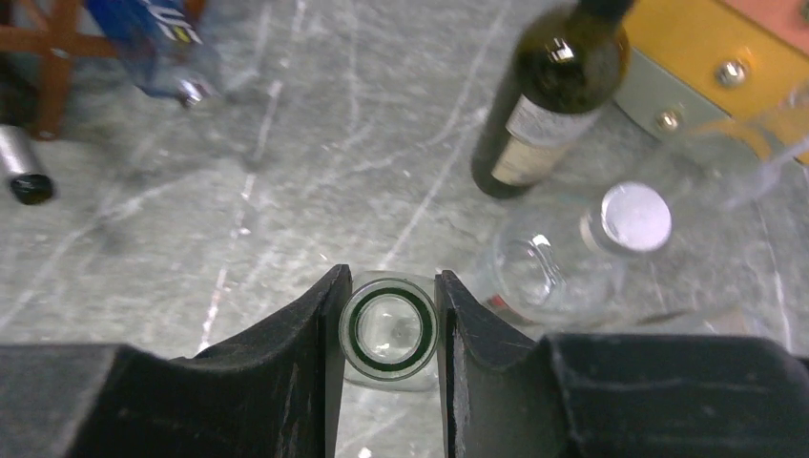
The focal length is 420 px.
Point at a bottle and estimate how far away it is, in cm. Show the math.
Pixel: (563, 78)
Opposite edges: (505, 73), (598, 114)
Size in pixels = sqrt((598 - 505)^2 + (114 - 73)^2) = 102 px
True size: about 6.7 cm
Depth = focal length * true size / size in pixels = 420 * 6.7 / 102 = 27.6 cm
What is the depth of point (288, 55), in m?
0.476
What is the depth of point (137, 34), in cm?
36.6
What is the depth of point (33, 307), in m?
0.399
